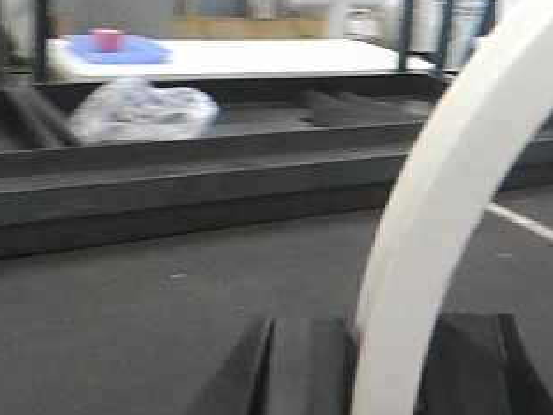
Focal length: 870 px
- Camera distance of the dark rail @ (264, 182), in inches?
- roughly 41.8 in
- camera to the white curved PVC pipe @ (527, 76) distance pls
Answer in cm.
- roughly 9.5 cm
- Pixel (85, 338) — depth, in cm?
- roughly 83.9 cm
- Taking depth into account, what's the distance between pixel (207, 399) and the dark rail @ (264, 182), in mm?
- roughly 959 mm
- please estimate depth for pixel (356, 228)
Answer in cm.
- roughly 112.3 cm
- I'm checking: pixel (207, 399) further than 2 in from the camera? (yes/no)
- yes
